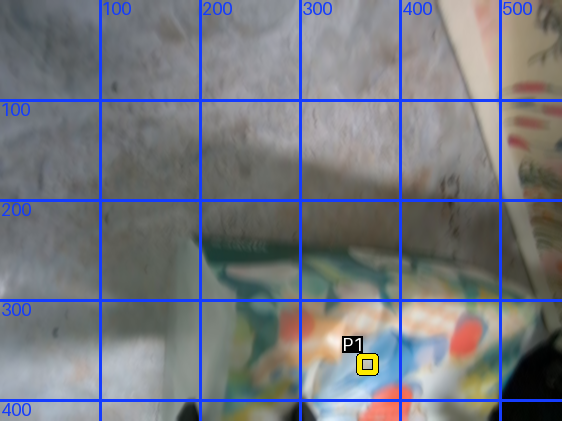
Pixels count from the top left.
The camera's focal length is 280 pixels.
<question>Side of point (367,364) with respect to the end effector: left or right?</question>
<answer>right</answer>
